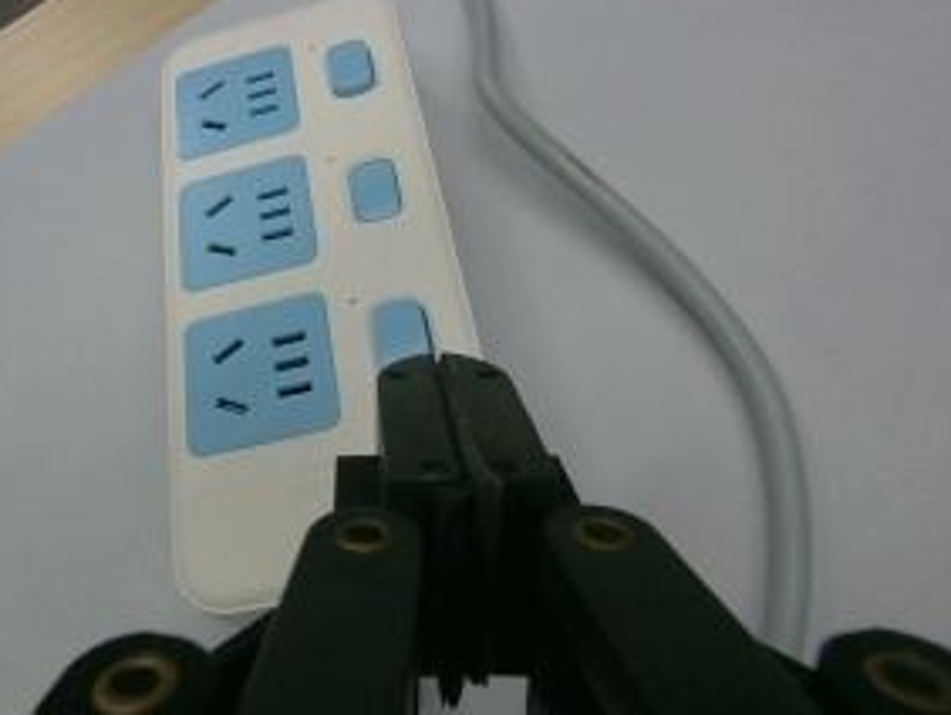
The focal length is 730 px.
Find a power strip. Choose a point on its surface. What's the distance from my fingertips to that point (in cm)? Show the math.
Where the fingertips would meet: pixel (444, 406), depth ≈ 11.2 cm
Power strip: pixel (311, 254), depth ≈ 17.3 cm
Forward = object depth − fingertip depth = 17.3 − 11.2 = 6.1 cm
Right of the fingertips ≈ -2.5 cm
Down from the fingertips ≈ -3.2 cm
Straight-line distance = √(forward² + right² + down²) = √(6.1² + (-2.5)² + (-3.2)²) = 7.3 cm
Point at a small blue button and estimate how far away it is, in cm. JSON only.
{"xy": [349, 59], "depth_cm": 19.7}
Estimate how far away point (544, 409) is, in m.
0.18
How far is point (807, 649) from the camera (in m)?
0.14
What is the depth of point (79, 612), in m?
0.18
